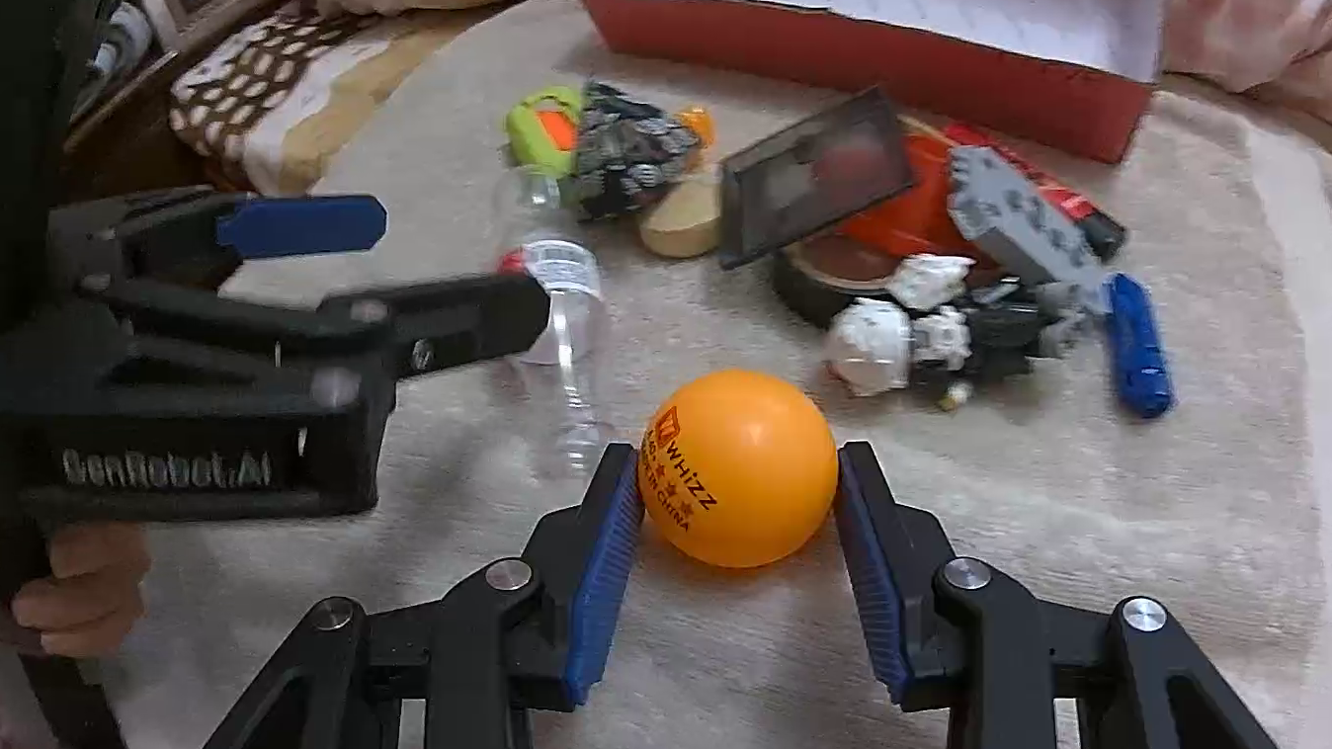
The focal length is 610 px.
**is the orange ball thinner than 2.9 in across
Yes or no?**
yes

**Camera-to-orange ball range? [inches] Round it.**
4

